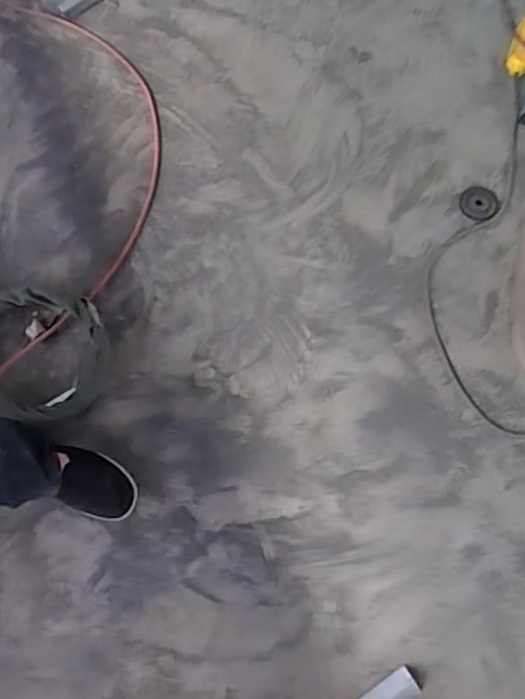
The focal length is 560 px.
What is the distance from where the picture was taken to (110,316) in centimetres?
117.7

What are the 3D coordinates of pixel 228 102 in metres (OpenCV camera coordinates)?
(-0.077, -0.567, 1.268)

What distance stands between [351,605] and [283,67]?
115.3 centimetres

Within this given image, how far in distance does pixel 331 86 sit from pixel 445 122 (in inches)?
10.66

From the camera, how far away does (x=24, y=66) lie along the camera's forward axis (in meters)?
1.34

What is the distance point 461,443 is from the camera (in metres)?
1.09

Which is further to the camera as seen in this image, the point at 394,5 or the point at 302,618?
the point at 394,5

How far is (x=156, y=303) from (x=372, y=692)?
2.719 feet

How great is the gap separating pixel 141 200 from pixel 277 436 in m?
0.60

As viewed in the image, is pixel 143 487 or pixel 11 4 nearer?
pixel 143 487

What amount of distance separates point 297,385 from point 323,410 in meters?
0.07

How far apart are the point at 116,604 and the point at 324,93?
116.1 centimetres

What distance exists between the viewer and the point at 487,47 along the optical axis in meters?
1.28

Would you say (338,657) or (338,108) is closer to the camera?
(338,657)

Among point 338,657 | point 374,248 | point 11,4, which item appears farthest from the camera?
point 11,4

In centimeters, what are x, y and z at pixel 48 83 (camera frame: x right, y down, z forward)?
(-52.3, -65.2, 134.2)

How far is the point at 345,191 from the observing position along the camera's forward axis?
122.4 cm

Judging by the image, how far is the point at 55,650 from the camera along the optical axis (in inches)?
40.90

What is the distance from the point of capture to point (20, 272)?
4.024 ft

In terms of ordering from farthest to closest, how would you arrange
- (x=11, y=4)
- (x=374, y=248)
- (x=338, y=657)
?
(x=11, y=4)
(x=374, y=248)
(x=338, y=657)

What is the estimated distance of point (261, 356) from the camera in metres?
1.15

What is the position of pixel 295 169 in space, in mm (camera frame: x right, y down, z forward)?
(73, -403, 1244)

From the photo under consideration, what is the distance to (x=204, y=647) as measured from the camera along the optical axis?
1.03m
